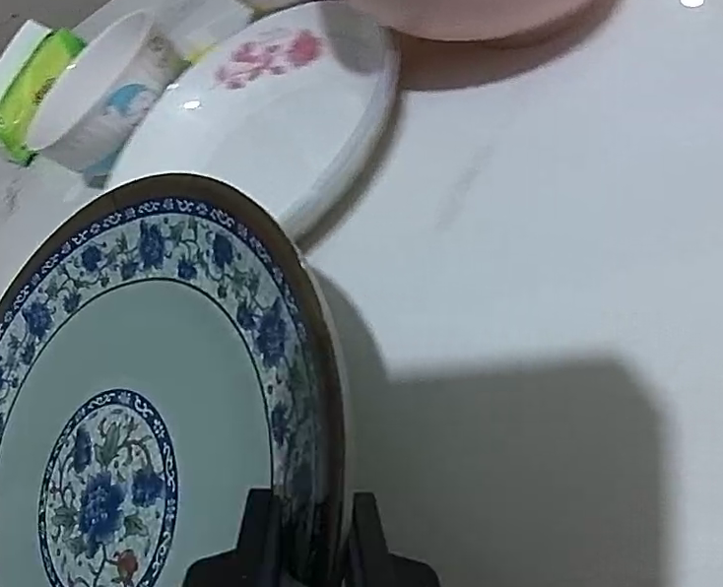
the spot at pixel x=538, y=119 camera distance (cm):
21.5
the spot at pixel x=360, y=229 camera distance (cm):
23.4
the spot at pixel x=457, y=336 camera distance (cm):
18.9
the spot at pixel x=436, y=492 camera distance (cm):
16.6
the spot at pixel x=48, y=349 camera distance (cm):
20.3
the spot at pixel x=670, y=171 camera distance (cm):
17.7
